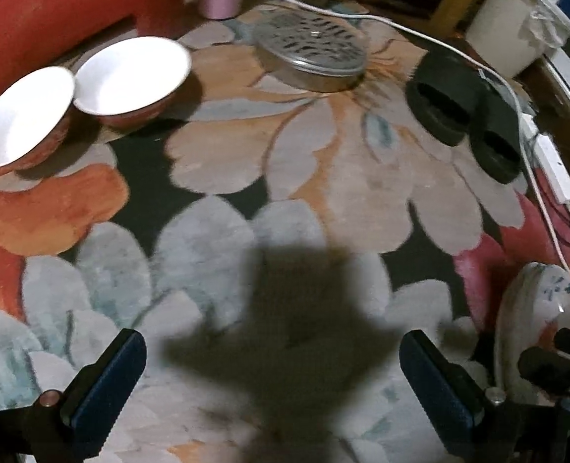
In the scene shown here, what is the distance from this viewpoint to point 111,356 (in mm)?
81

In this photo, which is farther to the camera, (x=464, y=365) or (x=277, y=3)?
(x=277, y=3)

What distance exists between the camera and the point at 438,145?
330mm

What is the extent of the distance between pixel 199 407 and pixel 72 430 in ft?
0.493

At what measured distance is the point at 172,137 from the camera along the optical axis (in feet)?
0.832

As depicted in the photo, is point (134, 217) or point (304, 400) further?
point (134, 217)

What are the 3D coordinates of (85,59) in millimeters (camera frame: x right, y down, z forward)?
(-240, -215, 271)

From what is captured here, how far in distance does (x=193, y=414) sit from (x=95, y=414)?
0.454 feet

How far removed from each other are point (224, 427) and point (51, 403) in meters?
0.155

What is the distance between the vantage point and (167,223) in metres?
0.225

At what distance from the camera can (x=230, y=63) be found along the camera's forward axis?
0.305 meters

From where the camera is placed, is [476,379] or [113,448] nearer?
[113,448]

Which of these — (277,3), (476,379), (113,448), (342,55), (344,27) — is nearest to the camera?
(113,448)

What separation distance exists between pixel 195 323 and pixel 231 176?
0.403ft

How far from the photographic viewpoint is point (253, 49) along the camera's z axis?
0.322m

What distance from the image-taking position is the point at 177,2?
26.4 centimetres

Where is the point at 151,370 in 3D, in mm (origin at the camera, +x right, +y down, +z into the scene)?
(-94, 97, 184)

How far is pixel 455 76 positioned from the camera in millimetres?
322

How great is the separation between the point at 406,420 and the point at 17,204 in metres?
0.392

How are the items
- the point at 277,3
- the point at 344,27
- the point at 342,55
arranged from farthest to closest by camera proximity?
the point at 277,3, the point at 344,27, the point at 342,55

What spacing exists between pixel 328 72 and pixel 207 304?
0.250 m

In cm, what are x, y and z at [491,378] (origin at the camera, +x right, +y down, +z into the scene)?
(21.8, 15.0, 23.7)

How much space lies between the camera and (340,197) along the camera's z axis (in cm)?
26.8
